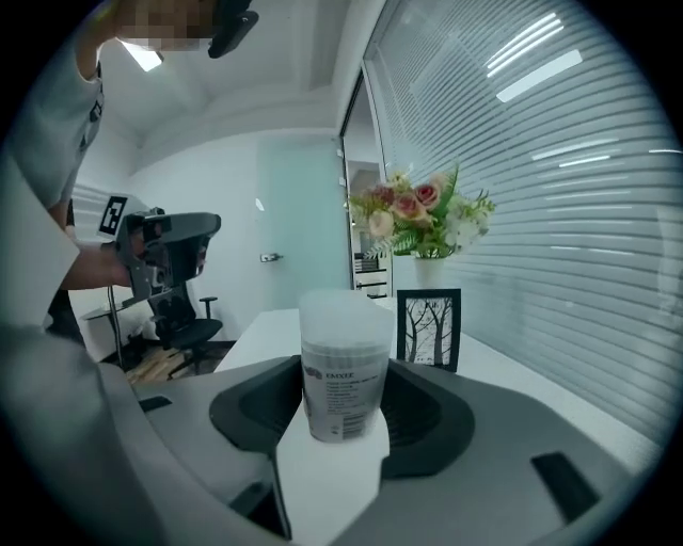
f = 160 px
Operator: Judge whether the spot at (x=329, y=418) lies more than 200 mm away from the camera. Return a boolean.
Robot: False
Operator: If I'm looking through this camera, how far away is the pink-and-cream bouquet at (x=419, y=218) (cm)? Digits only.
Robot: 18.6
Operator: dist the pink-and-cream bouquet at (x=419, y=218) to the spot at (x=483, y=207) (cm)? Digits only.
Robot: 12.4
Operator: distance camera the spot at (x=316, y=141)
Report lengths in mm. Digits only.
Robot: 1481
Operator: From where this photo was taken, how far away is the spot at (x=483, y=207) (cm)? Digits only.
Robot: 18.9
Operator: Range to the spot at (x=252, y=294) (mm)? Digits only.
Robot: 1565
